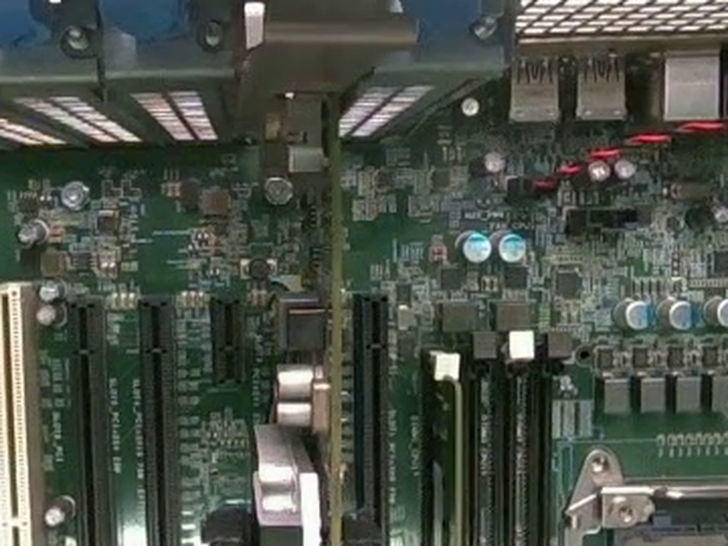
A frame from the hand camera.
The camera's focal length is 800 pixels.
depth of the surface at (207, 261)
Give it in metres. 0.226 metres.
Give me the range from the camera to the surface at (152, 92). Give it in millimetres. 129 millimetres.
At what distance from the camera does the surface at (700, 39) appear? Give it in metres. 0.205 metres.
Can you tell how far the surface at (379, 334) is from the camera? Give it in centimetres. 23.0 centimetres.
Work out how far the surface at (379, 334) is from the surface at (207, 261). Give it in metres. 0.053 metres.
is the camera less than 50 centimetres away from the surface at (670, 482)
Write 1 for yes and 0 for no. 1
